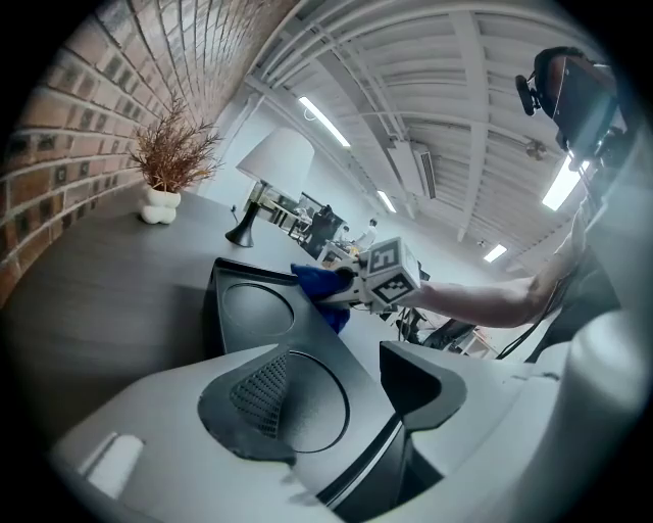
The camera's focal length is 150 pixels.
How far is the point at [433, 151] from where the picture was taken?
(A) 1.96 m
(B) 3.80 m

(A) 1.96 m

Which of these is closer to the viewer: the point at [277, 144] or the point at [350, 155]?
(A) the point at [277, 144]
(B) the point at [350, 155]

(A) the point at [277, 144]

how far apart the point at [433, 151] and the point at [388, 357]
(A) 3.17 m
(B) 6.15 m

(A) 3.17 m

Is the point at [419, 232] at less than 9 m from the camera?
(A) Yes
(B) No

(A) Yes

